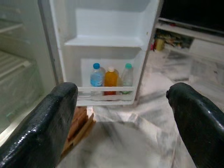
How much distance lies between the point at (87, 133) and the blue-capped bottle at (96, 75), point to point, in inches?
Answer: About 17.3 inches.
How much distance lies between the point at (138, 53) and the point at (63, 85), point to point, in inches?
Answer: About 23.0 inches.
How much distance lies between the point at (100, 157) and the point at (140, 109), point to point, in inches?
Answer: About 17.9 inches.
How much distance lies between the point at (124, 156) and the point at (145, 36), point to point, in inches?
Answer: About 26.4 inches.
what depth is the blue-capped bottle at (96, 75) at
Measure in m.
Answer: About 0.656 metres.
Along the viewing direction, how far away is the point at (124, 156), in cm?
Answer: About 82.1 centimetres.
